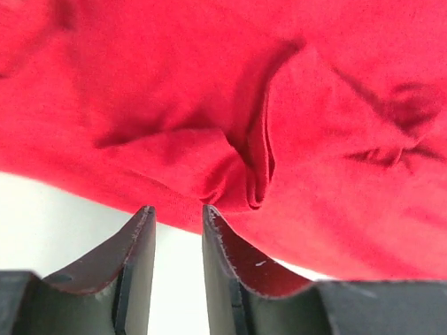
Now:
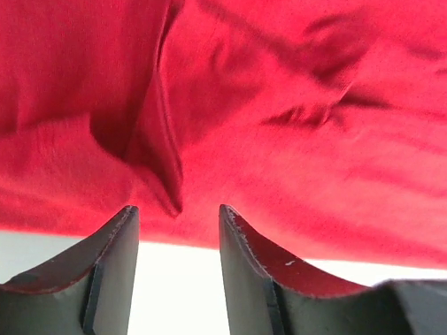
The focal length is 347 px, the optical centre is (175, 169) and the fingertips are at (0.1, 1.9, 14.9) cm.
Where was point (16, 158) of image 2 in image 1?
[161, 152]
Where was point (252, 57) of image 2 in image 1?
[351, 103]
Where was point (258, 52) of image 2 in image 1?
[356, 101]
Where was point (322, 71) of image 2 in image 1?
[402, 122]
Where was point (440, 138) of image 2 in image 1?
out of view
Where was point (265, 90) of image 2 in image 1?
[355, 130]
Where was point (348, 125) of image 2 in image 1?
[413, 170]
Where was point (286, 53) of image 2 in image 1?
[375, 104]
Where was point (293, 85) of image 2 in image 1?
[378, 129]
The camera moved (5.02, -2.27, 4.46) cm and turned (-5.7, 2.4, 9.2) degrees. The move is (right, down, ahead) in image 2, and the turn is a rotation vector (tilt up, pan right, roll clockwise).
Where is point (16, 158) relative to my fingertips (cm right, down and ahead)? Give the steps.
Same point in image 1: (161, 152)
Lens distortion: small
With the camera's turn undone = (161, 152) rotated by (5.7, -2.4, -9.2) degrees = (141, 121)
Shift in x = 141 - 16 = 125 px
Pixels from centre = 141 - 175 = -34 px
Depth = (focal length * move right - pixels from centre * move ahead) / shift = (347 * 5.02 - (-34) * 4.46) / 125 = (1741.94 - (-151.64)) / 125 = 1893.58 / 125 = 15.1 cm
Right of the camera = (x - centre x) * depth / focal length = (16 - 175) * 15.1 / 347 = -6.9 cm
Down from the camera = (y - centre y) * depth / focal length = (158 - 169) * 15.1 / 347 = -0.5 cm
Offset = (right, down, depth) - fingertips = (-6.9, -0.5, 15.1) - (0.1, 1.9, 14.9) = (-7.0, -2.4, 0.2) cm
Between the fingers? no
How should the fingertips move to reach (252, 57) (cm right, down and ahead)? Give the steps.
Same point in image 1: (351, 103)
Lens distortion: small
With the camera's turn undone = (351, 103) rotated by (5.7, -2.4, -9.2) degrees = (322, 42)
Shift in x = 322 - 252 = 70 px
Pixels from centre = 322 - 175 = 147 px
Depth = (focal length * move right - pixels from centre * move ahead) / shift = (347 * 5.02 - 147 * 4.46) / 70 = (1741.94 - 655.62) / 70 = 1086.32 / 70 = 15.5 cm
Right of the camera = (x - centre x) * depth / focal length = (252 - 175) * 15.5 / 347 = 3.4 cm
Down from the camera = (y - centre y) * depth / focal length = (57 - 169) * 15.5 / 347 = -5.0 cm
Offset = (right, down, depth) - fingertips = (3.4, -5.0, 15.5) - (0.1, 1.9, 14.9) = (3.3, -6.9, 0.6) cm
Between the fingers? no
